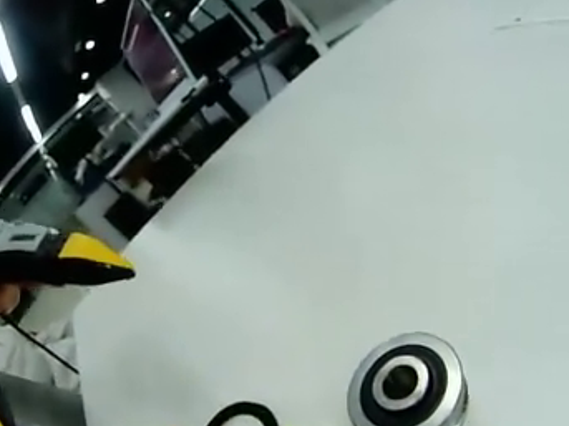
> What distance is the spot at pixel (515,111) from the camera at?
I'd estimate 20.2 cm.
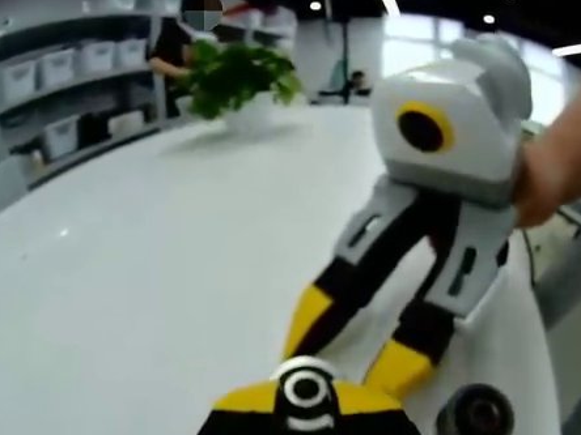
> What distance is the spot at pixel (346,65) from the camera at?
I'd estimate 181.4 cm.
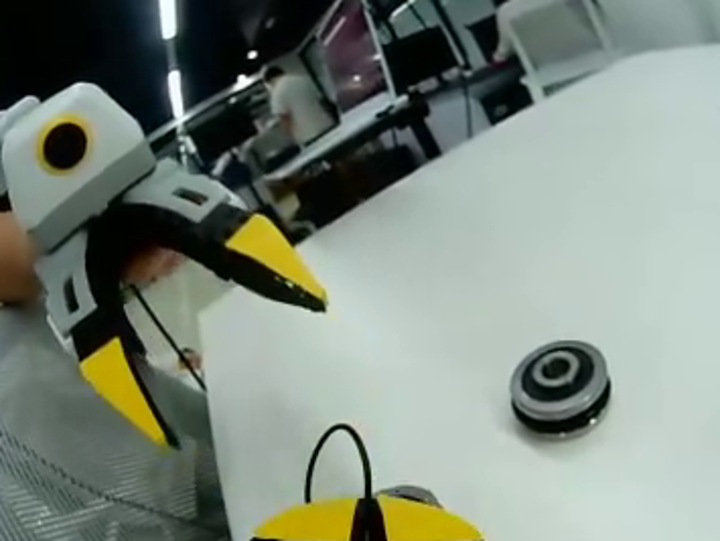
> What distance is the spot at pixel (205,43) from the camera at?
I'd estimate 363.7 cm.
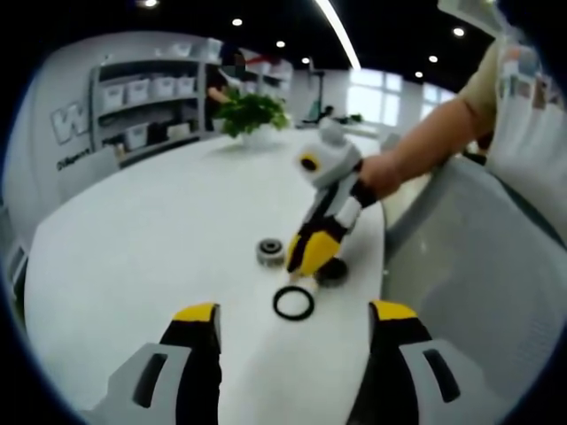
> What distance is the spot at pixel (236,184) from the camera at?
I'd estimate 48.6 cm.
